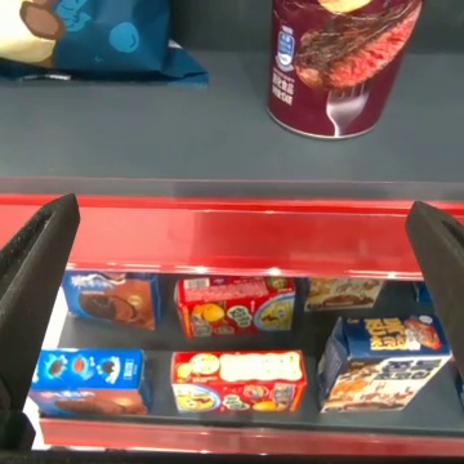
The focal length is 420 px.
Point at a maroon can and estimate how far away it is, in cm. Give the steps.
Location: (342, 38)
Opposite edges: (274, 64), (398, 70)
Apparent span = sqrt((398 - 274)^2 + (70 - 64)^2) = 124 px
Actual span ≈ 6.1 cm
Depth = focal length * actual span / apparent span = 420 * 6.1 / 124 = 20.7 cm
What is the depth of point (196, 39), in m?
0.300
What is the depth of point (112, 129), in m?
0.242
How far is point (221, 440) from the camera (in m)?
0.498
